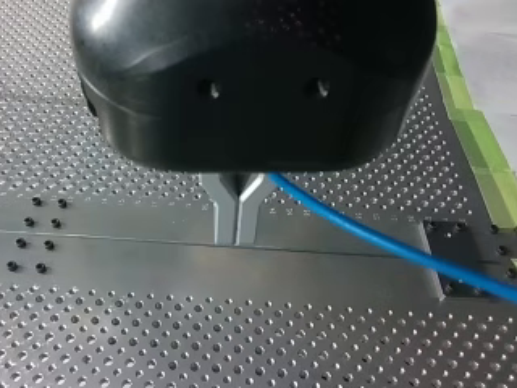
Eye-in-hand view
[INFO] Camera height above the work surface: 43.9 cm
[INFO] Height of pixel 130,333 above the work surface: 0.0 cm
